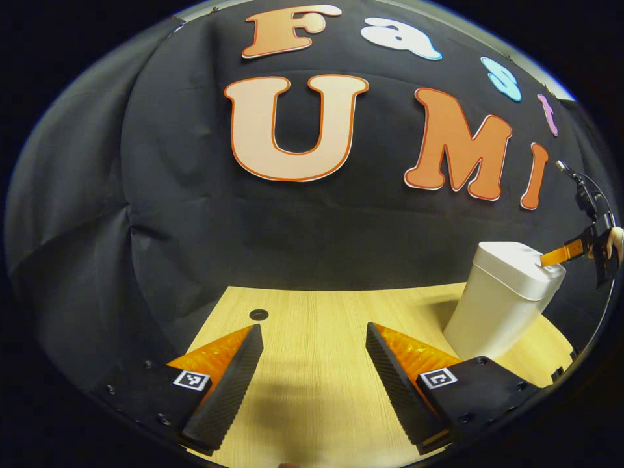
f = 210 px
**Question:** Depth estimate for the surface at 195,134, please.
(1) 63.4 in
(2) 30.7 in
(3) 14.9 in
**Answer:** 3

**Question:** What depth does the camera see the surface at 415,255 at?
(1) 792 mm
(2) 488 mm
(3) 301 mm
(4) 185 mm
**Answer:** 2

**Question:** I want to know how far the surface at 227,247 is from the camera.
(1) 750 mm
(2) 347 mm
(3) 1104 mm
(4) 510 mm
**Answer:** 4

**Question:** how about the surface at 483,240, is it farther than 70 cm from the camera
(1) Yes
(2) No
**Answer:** 2

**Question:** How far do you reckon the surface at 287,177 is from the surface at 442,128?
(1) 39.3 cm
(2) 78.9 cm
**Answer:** 1

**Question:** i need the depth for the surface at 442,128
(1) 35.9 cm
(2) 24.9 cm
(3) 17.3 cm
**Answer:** 1

